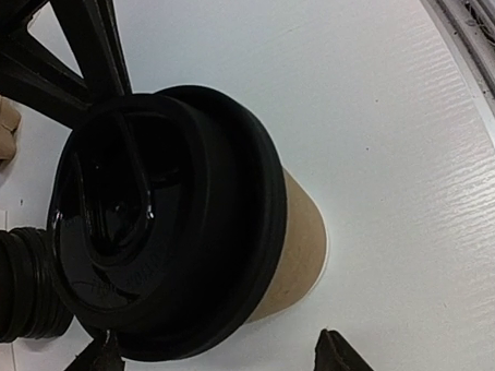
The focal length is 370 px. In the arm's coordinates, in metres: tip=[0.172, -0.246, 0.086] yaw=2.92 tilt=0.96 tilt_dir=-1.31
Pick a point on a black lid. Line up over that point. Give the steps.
Black lid: pixel (168, 214)
Going straight down, the gripper lands at: (220, 351)
Error right in the image ≈ -0.002 m
Error up in the image ≈ 0.035 m
Image right, in the arm's axes = (cos(yaw), sin(yaw)) = (cos(2.92), sin(2.92)) = (-0.976, 0.220)
Image up, in the arm's axes = (-sin(yaw), cos(yaw)) = (-0.220, -0.976)
Move = error right × image right + error up × image up = -0.002 × (-0.976, 0.220) + 0.035 × (-0.220, -0.976) = (-0.006, -0.035) m
Target = tip + move = (0.172, -0.246) + (-0.006, -0.035) = (0.166, -0.281) m
Length of the move = √((-0.006)² + (-0.035)²) = 0.036 m
Lined up before moving (within 0.02 m)? 0.036 ≥ 0.02, so no
